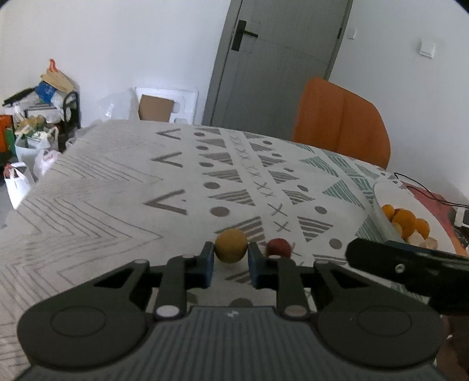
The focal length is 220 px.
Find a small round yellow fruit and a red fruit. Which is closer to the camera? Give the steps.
Small round yellow fruit: at (232, 242), depth ~ 14.6 cm
Red fruit: at (279, 246), depth ~ 18.0 cm
Compare the depths: 14.6 < 18.0
Answer: small round yellow fruit
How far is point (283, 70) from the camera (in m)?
1.412
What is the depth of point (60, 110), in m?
1.080
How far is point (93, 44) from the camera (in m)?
1.033
